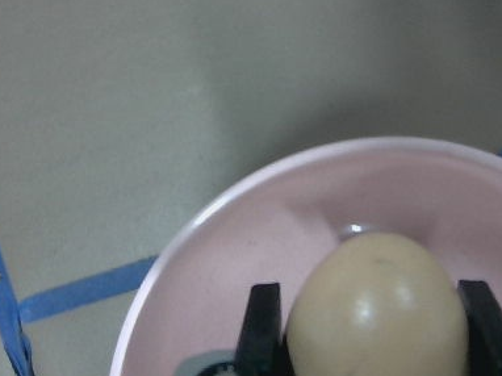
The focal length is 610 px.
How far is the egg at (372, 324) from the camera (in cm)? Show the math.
Physical size ≈ 4.2 cm
Edges: (287, 324), (467, 324)
Apparent size = 467 - 287 = 180 px
Depth = focal length × physical size / apparent size = 610 × 4.2 / 180 = 14.2 cm
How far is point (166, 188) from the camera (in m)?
0.23
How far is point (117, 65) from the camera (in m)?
0.23
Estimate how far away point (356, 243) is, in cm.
15.0
